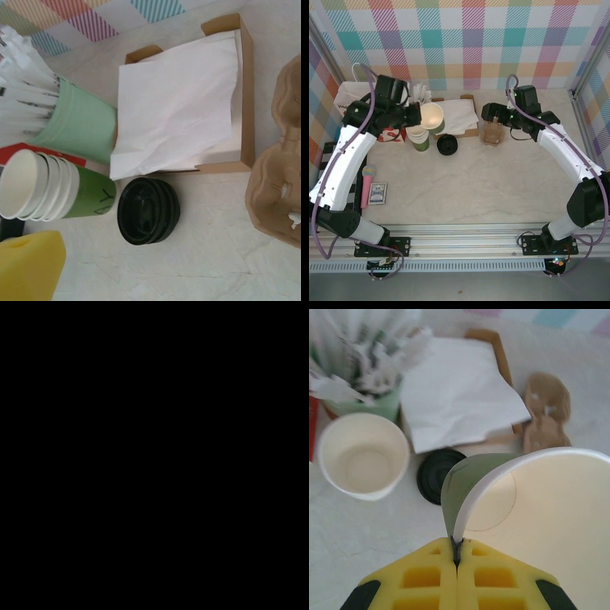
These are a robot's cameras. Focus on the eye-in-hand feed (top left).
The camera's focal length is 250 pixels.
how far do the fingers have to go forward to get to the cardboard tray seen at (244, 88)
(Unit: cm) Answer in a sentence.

The forward offset of the cardboard tray seen at (244, 88) from the gripper's fingertips along the gripper's pointing direction is 24.8 cm.

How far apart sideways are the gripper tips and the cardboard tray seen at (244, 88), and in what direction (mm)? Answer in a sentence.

To be in line with the cardboard tray seen at (244, 88), the fingertips should slide 70 mm to the right.

